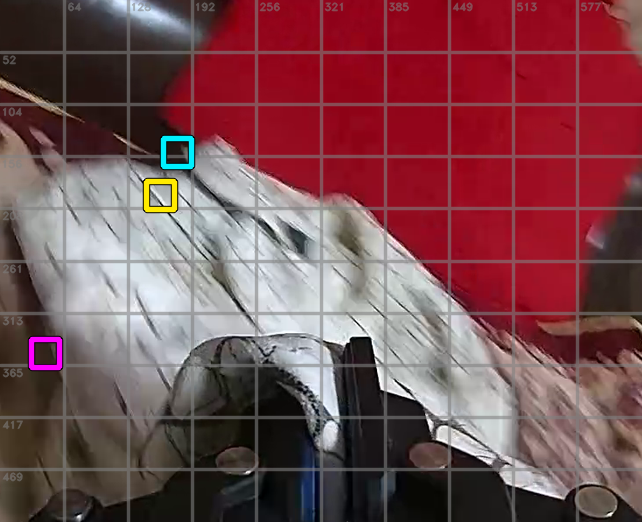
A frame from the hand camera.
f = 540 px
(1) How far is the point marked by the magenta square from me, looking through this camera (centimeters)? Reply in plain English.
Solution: Maybe 28.0 cm.
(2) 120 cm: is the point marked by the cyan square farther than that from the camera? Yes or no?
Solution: No
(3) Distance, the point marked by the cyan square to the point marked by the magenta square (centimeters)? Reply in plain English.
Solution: The distance is about 28.2 cm.
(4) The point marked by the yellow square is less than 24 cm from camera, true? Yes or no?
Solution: No
